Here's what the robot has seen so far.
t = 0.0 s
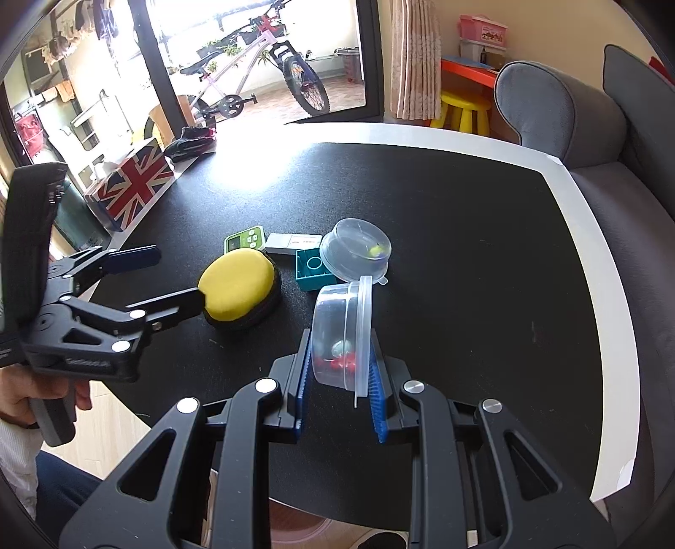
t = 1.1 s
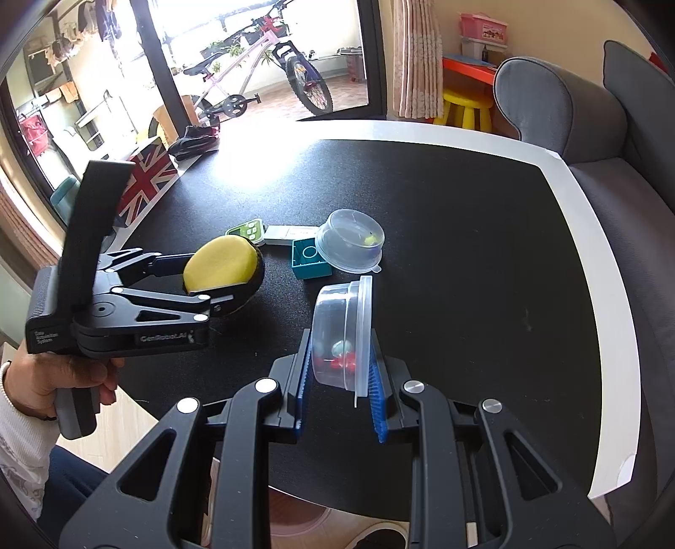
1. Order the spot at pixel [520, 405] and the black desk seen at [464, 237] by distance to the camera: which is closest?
spot at pixel [520, 405]
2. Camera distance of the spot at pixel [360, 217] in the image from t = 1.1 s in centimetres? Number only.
22.2
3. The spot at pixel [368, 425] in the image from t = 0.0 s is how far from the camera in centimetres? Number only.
15.5
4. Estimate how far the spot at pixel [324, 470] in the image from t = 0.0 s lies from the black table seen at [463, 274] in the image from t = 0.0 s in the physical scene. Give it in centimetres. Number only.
19.5
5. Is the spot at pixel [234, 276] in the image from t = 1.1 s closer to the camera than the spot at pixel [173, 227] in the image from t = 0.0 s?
yes
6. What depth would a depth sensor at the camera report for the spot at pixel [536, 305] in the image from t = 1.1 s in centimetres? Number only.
18.0
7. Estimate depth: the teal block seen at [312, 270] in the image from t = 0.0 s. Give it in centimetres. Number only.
21.1
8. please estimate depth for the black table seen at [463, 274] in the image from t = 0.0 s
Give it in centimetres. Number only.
21.5
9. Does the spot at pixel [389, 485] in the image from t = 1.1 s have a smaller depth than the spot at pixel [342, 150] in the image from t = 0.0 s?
yes
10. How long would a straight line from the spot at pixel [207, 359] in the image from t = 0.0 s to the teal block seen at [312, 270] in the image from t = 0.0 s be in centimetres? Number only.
12.1
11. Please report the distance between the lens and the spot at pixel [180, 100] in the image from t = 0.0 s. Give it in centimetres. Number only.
94.6
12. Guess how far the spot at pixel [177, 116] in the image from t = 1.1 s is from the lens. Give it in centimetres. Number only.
94.5
